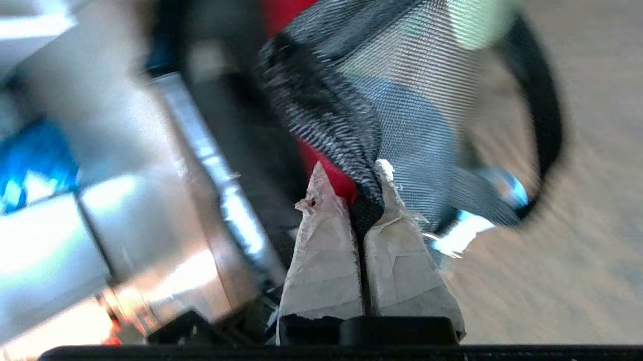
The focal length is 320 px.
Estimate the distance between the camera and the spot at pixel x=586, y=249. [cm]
27.2 centimetres

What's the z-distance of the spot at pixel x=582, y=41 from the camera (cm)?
22.4 centimetres

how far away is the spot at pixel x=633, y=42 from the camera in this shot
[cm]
20.9 centimetres

